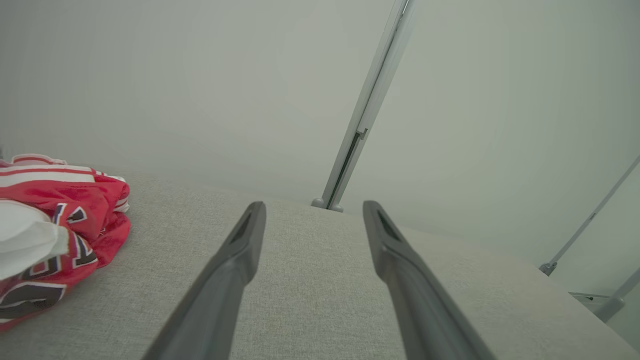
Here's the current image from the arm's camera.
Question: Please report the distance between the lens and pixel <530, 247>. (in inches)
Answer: 39.6 in.

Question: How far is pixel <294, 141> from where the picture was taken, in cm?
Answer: 72.2 cm.

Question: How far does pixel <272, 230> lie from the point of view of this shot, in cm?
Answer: 36.6 cm.

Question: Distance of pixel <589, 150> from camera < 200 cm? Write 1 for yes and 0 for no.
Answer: 1

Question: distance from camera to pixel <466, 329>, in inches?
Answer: 2.2 in.

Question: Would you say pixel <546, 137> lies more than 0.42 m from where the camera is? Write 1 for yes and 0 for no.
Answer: 1

